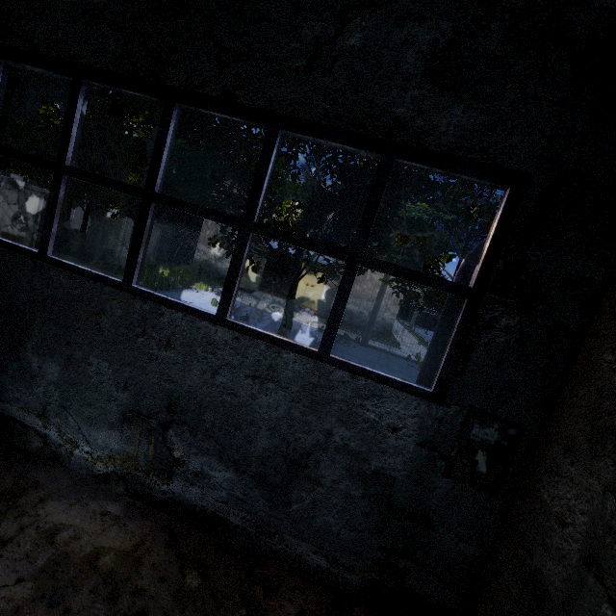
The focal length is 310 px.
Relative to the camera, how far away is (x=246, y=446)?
12.3ft

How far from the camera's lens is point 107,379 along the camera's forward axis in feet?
13.1

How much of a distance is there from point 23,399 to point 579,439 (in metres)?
6.51

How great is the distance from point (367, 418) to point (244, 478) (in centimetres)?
170

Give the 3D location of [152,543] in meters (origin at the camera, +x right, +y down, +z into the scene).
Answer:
(-1.81, 2.75, 3.60)

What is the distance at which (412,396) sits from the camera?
336 centimetres

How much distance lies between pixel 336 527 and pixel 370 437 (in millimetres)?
1192

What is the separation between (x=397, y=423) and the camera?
3404 mm

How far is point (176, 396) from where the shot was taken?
12.6ft

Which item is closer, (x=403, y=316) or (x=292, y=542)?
(x=292, y=542)

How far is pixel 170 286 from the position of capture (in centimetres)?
1800

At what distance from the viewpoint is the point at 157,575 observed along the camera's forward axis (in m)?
3.29

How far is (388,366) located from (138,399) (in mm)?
14230

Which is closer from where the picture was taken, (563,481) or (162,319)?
(563,481)

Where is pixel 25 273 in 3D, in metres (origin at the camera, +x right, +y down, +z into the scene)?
(-3.75, -0.45, 4.09)

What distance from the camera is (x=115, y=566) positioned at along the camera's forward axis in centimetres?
325

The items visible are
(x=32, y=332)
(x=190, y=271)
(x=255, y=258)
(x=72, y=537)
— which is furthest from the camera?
(x=190, y=271)

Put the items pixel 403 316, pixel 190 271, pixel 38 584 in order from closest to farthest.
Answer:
pixel 38 584 < pixel 190 271 < pixel 403 316

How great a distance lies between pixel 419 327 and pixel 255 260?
107ft

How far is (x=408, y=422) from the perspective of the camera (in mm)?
3385

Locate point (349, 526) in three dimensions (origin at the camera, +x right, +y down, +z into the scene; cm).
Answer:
(49, 255, 359)

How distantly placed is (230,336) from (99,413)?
2.14m

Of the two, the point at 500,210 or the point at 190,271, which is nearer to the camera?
the point at 500,210
